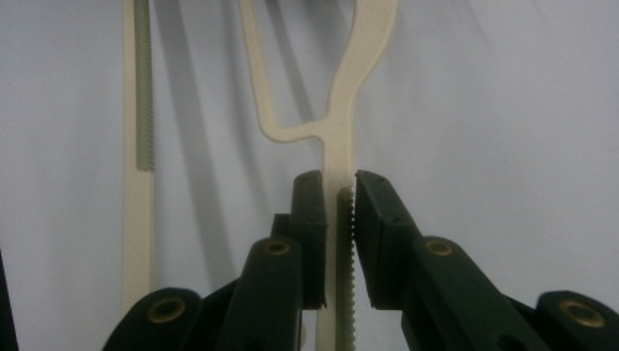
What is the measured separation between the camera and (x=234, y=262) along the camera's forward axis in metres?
0.16

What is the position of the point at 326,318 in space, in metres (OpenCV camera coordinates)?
(0.005, 0.039, 0.087)

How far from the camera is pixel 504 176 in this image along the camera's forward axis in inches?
6.93

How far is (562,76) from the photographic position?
7.58 inches

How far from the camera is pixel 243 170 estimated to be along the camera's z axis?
166 millimetres

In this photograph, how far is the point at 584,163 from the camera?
18.1 centimetres

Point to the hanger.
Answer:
(339,146)

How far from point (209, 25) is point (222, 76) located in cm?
3.3

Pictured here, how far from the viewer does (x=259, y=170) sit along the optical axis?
0.547ft

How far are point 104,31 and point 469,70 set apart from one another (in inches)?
8.35

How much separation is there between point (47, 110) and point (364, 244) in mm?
181

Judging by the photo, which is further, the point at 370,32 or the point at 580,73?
the point at 580,73

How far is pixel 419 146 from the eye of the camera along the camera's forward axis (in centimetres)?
17.6

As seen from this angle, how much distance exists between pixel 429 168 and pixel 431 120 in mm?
28

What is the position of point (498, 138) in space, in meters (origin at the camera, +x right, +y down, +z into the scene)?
(0.109, -0.021, 0.181)

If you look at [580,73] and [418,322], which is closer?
[418,322]

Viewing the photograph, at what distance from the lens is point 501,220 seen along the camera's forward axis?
0.559ft

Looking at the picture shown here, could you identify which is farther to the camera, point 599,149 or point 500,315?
point 599,149
